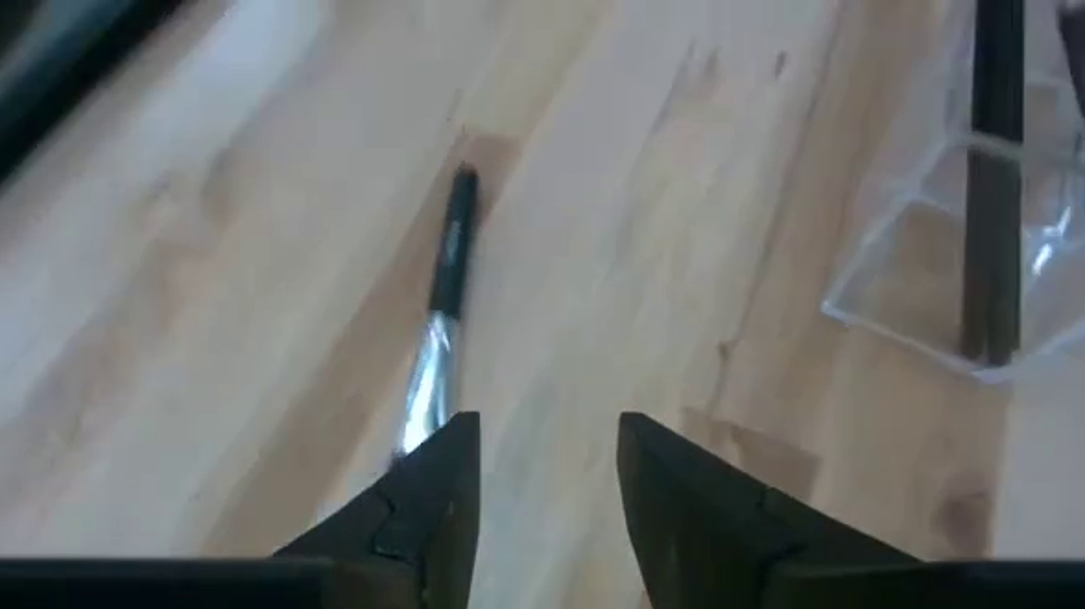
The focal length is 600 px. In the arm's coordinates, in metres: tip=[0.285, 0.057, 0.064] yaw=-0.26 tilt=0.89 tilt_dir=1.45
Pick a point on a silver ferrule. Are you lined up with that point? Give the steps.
Silver ferrule: pixel (430, 381)
Spot straight below the gripper: (581, 534)
Gap right in the picture ≈ -0.047 m
Gap up in the picture ≈ 0.052 m
Picture right, in the arm's axes = (cos(yaw), sin(yaw)) = (cos(-0.26), sin(-0.26)) = (0.966, -0.257)
Picture up, in the arm's axes = (-sin(yaw), cos(yaw)) = (0.257, 0.966)
Move = gap right × picture right + gap up × picture up = -0.047 × (0.966, -0.257) + 0.052 × (0.257, 0.966) = (-0.032, 0.062) m
New position = tip + move = (0.285, 0.057) + (-0.032, 0.062) = (0.253, 0.119) m
Length of the move = √((-0.032)² + 0.062²) = 0.070 m
Lined up (within 0.02 m)? 0.070 ≥ 0.02, so no
